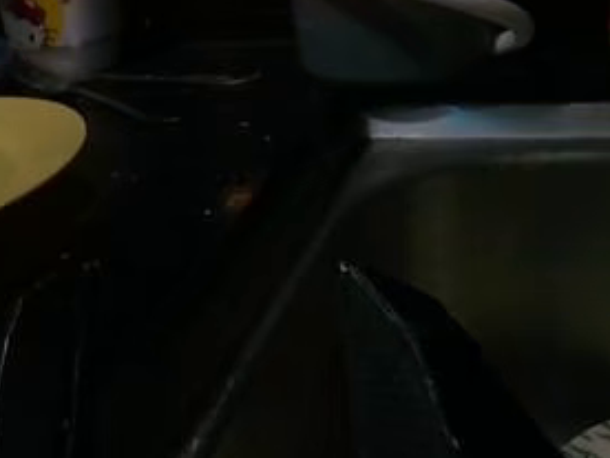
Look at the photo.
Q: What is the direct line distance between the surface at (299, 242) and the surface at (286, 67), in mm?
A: 175mm
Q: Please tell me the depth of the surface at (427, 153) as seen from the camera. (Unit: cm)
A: 45.1cm
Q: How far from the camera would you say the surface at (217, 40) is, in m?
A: 0.594m
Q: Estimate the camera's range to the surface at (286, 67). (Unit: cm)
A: 52.1cm
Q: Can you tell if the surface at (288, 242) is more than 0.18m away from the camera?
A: yes
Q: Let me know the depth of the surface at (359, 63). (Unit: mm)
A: 463mm
